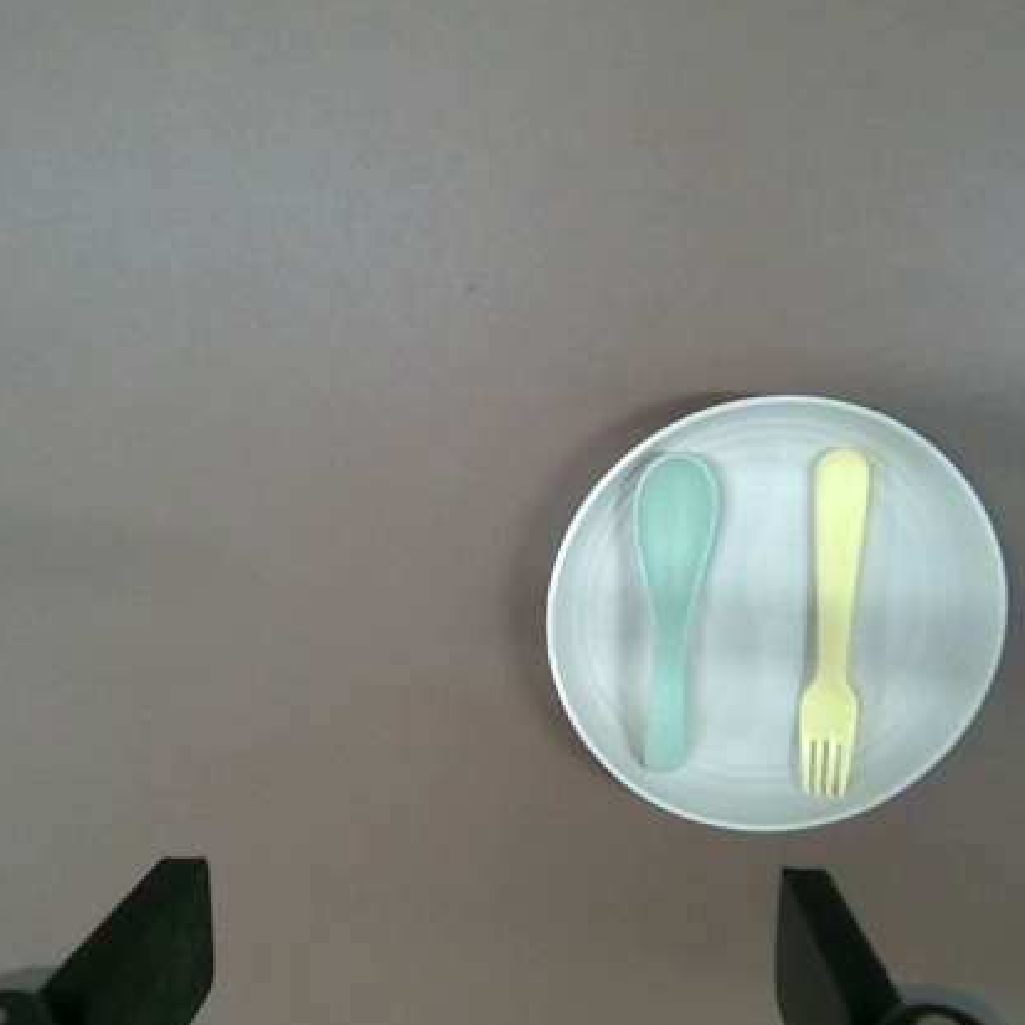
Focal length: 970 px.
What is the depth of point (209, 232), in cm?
40.6
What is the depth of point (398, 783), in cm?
46.8
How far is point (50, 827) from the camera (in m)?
0.478
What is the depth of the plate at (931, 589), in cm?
42.1
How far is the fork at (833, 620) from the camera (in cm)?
45.6
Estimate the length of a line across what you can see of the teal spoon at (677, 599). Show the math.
Physical size ≈ 14.6 cm
Edge pixels: (677, 455), (677, 765)
Size in the image = 765 − 455 = 310 px
